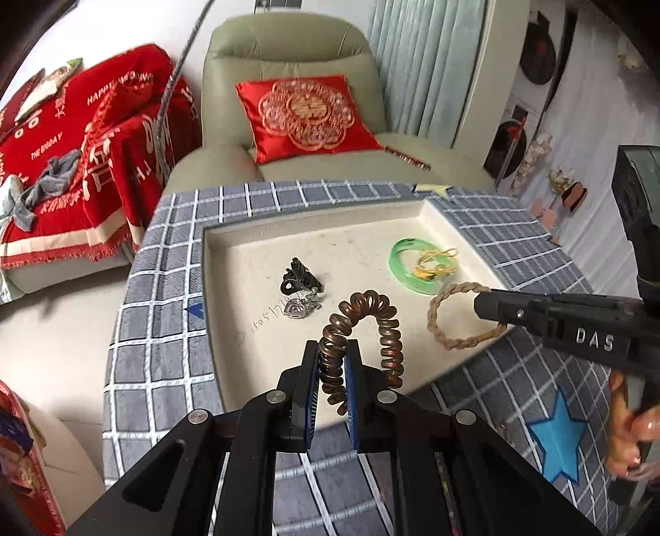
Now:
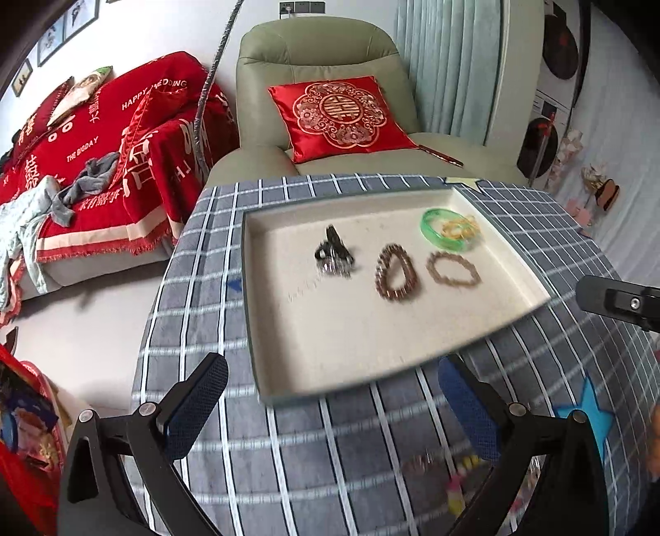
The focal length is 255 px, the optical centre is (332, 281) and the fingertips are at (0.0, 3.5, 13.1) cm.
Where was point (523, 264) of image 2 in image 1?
[494, 278]
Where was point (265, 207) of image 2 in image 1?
[225, 220]
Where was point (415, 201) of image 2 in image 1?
[384, 214]
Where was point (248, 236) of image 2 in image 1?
[209, 253]
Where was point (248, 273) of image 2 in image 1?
[210, 297]
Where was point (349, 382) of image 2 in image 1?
[324, 420]
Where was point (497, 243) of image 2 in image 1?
[469, 258]
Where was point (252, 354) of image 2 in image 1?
[220, 391]
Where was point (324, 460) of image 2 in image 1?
[306, 493]
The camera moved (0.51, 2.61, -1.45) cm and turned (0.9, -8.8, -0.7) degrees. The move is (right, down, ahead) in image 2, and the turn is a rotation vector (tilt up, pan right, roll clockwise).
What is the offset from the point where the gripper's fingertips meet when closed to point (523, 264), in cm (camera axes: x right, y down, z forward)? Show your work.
Same point in image 1: (494, 278)
Lens distortion: too large to triangulate
Estimated depth ~ 23.0 cm
Right of the camera ~ 21.6 cm
Down from the camera ~ -2.0 cm
From the fingertips = (right, down, depth) - fingertips = (21.6, -2.0, 23.0) - (0.0, 3.5, 13.1) = (21.6, -5.5, 9.9) cm
If I closed now, would that point be between the fingertips? no
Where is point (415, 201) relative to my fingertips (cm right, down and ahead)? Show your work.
Same point in image 1: (384, 214)
Lens distortion: too large to triangulate
Estimated depth ~ 32.0 cm
Right of the camera ~ 11.2 cm
Down from the camera ~ -10.9 cm
From the fingertips = (right, down, depth) - fingertips = (11.2, -10.9, 32.0) - (0.0, 3.5, 13.1) = (11.2, -14.4, 18.9) cm
If I closed now, would that point be between the fingertips? no
